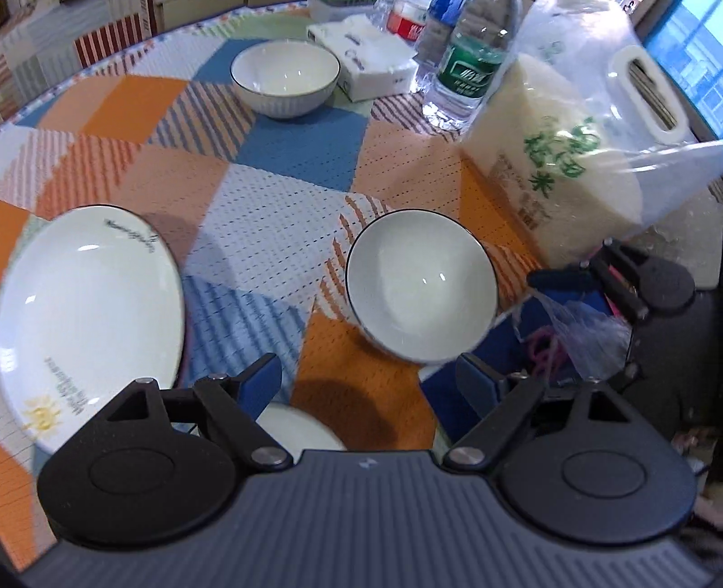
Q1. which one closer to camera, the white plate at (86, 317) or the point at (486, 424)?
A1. The point at (486, 424)

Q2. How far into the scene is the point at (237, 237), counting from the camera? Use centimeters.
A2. 28.2 centimeters

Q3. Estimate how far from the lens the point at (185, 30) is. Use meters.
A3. 0.384 meters

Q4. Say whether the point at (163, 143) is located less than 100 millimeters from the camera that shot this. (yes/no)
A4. No

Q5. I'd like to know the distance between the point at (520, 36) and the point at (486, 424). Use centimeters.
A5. 36.3 centimeters

